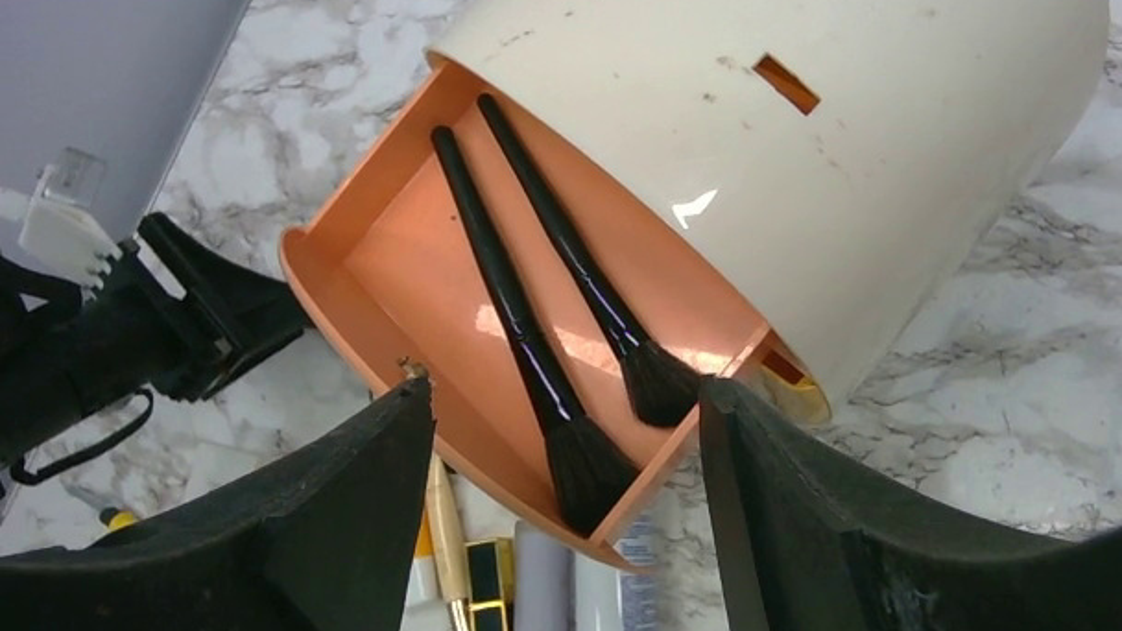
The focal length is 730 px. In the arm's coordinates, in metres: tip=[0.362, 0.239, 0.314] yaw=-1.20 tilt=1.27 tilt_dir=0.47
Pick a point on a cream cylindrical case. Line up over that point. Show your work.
Cream cylindrical case: at (822, 56)
Spot straight below the gripper: (678, 466)
Gap right in the picture ≈ 0.062 m
Gap up in the picture ≈ 0.112 m
Picture right, in the arm's axes = (cos(yaw), sin(yaw)) = (cos(-1.20), sin(-1.20)) = (0.362, -0.932)
Picture up, in the arm's axes = (-sin(yaw), cos(yaw)) = (0.932, 0.362)
Move = gap right × picture right + gap up × picture up = 0.062 × (0.362, -0.932) + 0.112 × (0.932, 0.362) = (0.127, -0.017) m
New position = tip + move = (0.362, 0.239) + (0.127, -0.017) = (0.489, 0.222) m
Length of the move = √(0.127² + (-0.017)²) = 0.128 m
Lined up before the move (within 0.02 m)? 0.128 ≥ 0.02, so no
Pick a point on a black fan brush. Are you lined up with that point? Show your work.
Black fan brush: at (593, 473)
Spot straight below the gripper: (678, 466)
Gap right in the picture ≈ -0.033 m
Gap up in the picture ≈ 0.001 m
Picture right, in the arm's axes = (cos(yaw), sin(yaw)) = (cos(-1.20), sin(-1.20)) = (0.362, -0.932)
Picture up, in the arm's axes = (-sin(yaw), cos(yaw)) = (0.932, 0.362)
Move = gap right × picture right + gap up × picture up = -0.033 × (0.362, -0.932) + 0.001 × (0.932, 0.362) = (-0.011, 0.031) m
New position = tip + move = (0.362, 0.239) + (-0.011, 0.031) = (0.351, 0.270) m
Length of the move = √((-0.011)² + 0.031²) = 0.033 m
Lined up (within 0.02 m)? 0.033 ≥ 0.02, so no
